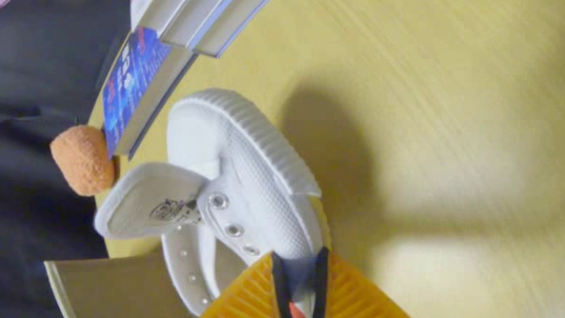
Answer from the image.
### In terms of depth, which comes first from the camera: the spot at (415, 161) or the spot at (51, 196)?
The spot at (415, 161)

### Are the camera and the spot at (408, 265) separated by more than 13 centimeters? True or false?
True

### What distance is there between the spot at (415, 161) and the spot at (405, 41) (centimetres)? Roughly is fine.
9 centimeters

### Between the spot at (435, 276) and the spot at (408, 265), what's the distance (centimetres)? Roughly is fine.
2 centimeters

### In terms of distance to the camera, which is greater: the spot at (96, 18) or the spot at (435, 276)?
The spot at (96, 18)

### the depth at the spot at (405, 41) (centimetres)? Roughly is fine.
18 centimeters

